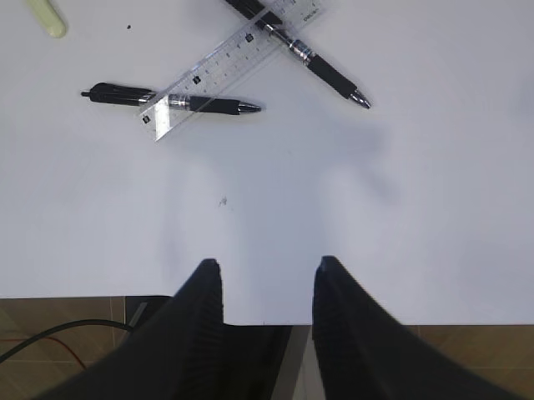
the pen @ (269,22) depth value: 297mm
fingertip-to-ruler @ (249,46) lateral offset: left: 7mm
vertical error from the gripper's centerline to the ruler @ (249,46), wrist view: up: 41mm
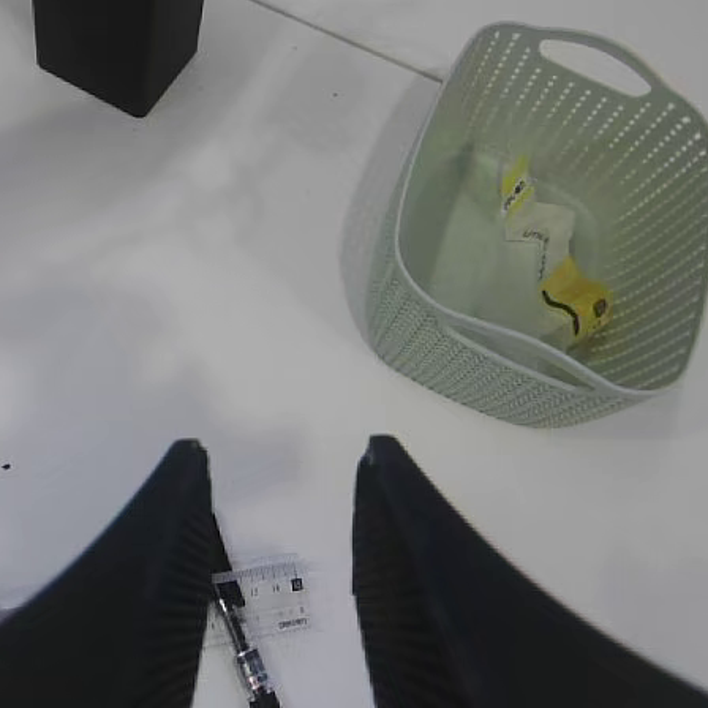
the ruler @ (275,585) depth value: 348mm
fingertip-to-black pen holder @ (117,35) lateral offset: left: 81mm
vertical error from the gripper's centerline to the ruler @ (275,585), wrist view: down: 188mm
